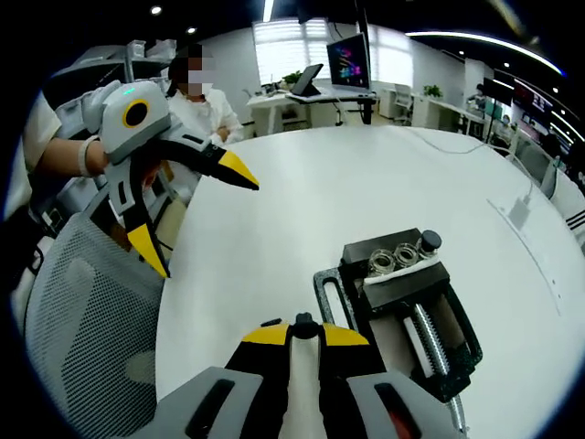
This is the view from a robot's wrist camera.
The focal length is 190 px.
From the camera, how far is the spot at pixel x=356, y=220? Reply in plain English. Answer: Estimated at 24.2 centimeters.
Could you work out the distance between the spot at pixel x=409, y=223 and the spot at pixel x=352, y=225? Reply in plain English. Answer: 8.0 centimeters
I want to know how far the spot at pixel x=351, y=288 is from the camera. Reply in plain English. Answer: Somewhere near 15.8 centimeters.
